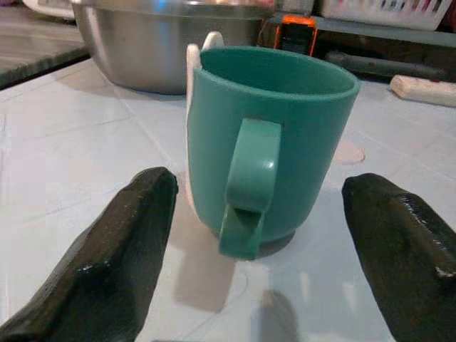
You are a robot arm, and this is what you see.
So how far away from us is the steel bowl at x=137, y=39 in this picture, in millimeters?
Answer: 310 millimeters
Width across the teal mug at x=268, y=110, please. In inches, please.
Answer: 2.7 inches
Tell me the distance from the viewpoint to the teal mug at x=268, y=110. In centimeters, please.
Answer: 10.5 centimeters
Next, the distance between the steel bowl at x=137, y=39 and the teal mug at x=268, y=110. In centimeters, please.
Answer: 26.1 centimeters
